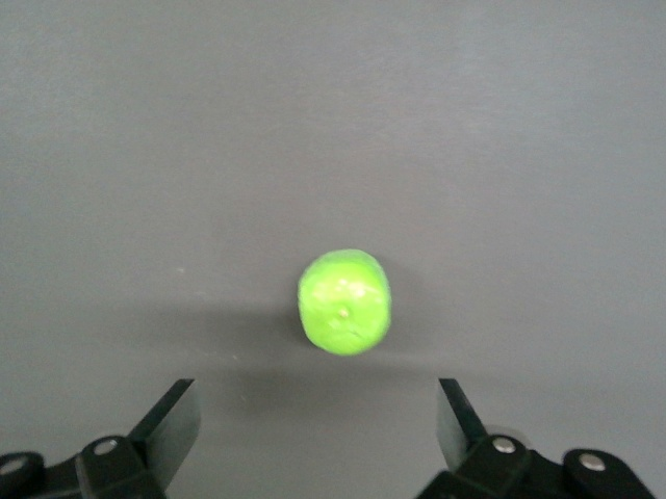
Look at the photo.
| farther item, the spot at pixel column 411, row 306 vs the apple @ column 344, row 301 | the spot at pixel column 411, row 306 |
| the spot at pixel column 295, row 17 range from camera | 30.6cm |
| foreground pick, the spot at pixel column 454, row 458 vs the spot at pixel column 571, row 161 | the spot at pixel column 454, row 458 |
